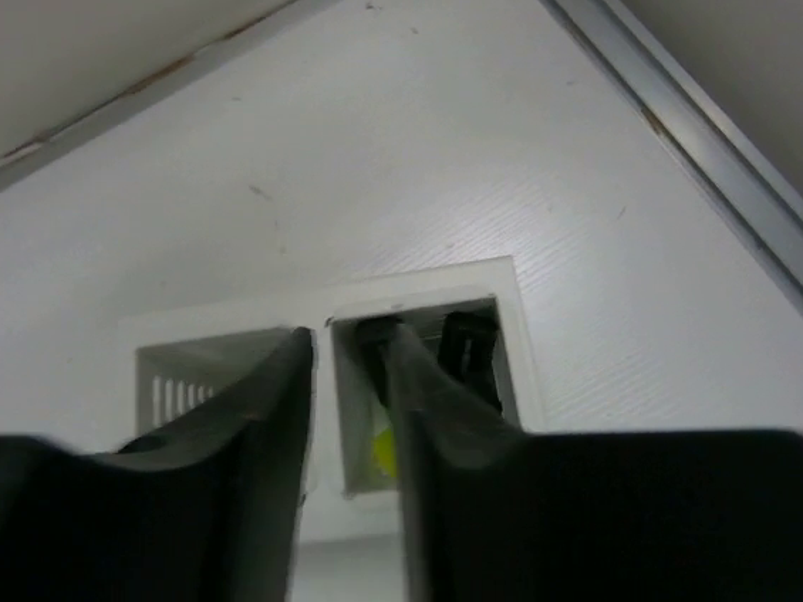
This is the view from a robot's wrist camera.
Determine the axial distance between the fingertips and the metal strip seen at <717, 154>. Measure in inches. A rough figure will do. Don't use digits.
Nine inches.
